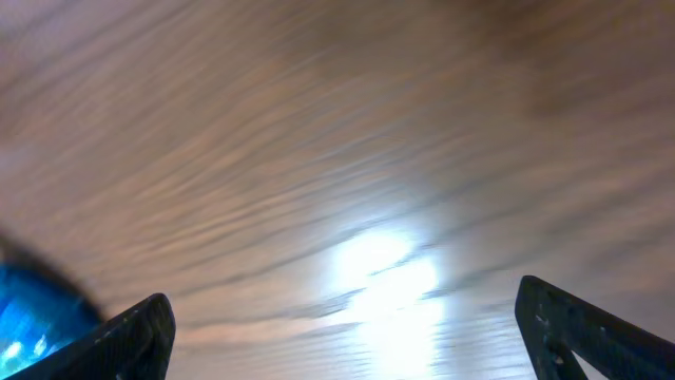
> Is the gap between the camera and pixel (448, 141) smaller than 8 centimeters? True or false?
False
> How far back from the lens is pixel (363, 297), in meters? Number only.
0.181
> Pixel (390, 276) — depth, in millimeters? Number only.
173
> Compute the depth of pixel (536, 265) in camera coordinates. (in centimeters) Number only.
14.8
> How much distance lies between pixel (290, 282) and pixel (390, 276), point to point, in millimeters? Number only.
57
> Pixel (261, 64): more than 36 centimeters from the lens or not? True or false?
False
